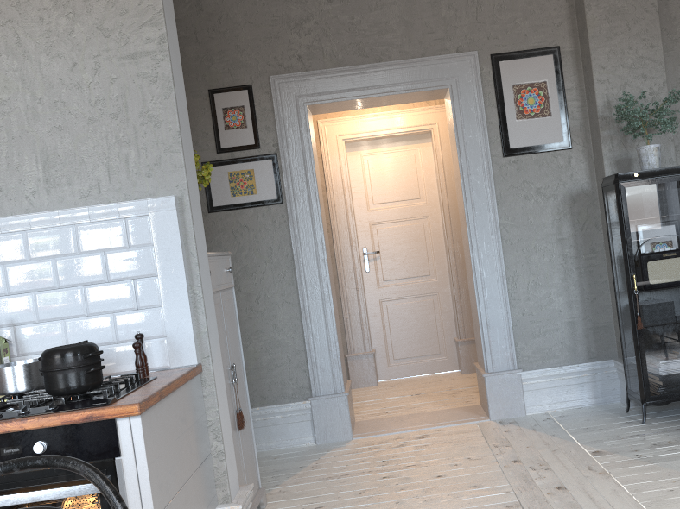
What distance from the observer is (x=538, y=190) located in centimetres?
493

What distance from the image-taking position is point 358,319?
6801 mm

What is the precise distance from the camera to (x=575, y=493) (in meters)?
3.35

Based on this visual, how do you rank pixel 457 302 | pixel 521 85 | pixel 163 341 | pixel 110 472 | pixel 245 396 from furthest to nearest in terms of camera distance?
pixel 457 302 > pixel 521 85 > pixel 245 396 > pixel 163 341 > pixel 110 472

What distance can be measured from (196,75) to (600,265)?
9.53 ft

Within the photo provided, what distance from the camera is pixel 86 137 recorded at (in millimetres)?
3077

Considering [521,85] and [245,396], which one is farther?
[521,85]

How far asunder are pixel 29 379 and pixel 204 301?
69cm

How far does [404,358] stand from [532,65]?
306 cm

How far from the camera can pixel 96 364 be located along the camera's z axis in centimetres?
247

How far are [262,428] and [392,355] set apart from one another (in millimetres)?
2181

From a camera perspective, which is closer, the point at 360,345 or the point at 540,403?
the point at 540,403

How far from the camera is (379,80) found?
16.3ft

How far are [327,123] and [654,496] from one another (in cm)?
448

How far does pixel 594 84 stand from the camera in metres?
4.71

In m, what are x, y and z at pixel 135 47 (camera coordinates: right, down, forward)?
(-0.79, -0.80, 3.06)

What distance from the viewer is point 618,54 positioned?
185 inches

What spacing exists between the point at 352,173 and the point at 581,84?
2550mm

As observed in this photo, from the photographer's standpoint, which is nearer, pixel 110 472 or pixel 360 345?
pixel 110 472

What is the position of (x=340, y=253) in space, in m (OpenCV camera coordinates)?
(0.01, -0.01, 6.80)

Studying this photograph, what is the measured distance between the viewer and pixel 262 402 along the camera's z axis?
16.5 ft

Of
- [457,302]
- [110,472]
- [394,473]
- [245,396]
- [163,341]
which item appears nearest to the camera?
[110,472]

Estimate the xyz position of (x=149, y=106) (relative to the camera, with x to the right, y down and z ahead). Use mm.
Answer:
(-737, -575, 3062)
